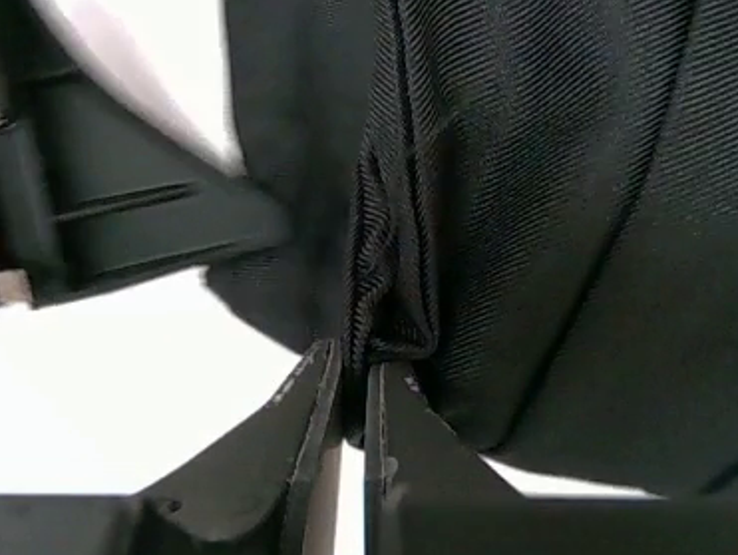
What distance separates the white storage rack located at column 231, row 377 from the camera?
not in view
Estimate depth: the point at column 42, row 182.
20.7 cm
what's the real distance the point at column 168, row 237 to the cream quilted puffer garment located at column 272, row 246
not in the image
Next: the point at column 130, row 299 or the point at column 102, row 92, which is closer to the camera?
the point at column 102, row 92
